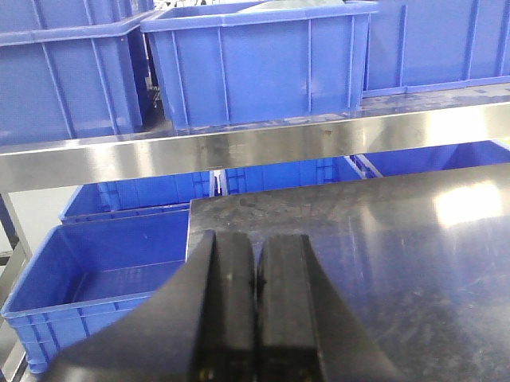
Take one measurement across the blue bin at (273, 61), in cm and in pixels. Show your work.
True size ≈ 32.5 cm
Opposite edges: (156, 71), (364, 54)
Size in pixels = √((364 - 156)² + (71 - 54)²) = 209 px
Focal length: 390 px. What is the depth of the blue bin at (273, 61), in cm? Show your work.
Depth = focal length · true size / size in pixels = 390 · 32.5 / 209 = 60.6 cm
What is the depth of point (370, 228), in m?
0.51
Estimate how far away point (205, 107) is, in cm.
62.0
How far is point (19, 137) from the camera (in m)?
0.60
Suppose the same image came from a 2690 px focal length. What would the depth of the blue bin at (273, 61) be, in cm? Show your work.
Depth = focal length · true size / size in pixels = 2690 · 32.5 / 209 = 418.3 cm
